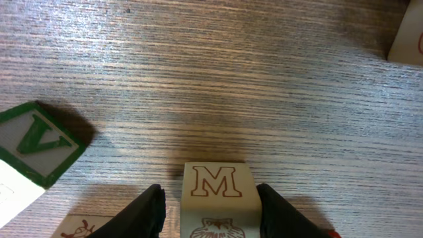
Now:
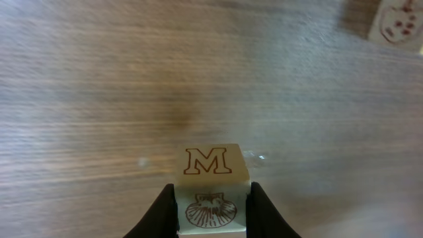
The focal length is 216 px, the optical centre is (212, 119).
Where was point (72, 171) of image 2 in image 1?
out of view
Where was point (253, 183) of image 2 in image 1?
on the gripper
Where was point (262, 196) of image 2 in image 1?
on the gripper
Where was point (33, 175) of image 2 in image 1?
out of view
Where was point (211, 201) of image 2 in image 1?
moved
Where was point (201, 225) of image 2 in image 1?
out of view
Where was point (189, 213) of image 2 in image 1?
moved
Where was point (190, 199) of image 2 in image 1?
moved
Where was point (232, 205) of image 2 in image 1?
moved
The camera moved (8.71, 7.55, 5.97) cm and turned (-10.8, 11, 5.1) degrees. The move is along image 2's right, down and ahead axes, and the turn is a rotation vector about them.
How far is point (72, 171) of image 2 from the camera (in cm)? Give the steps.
In image 1: out of view, so can't triangulate
Estimated depth ≈ 12.1 cm
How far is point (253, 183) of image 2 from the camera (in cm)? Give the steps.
In image 1: it moves with the camera, so can't triangulate
Estimated depth ≈ 9.1 cm
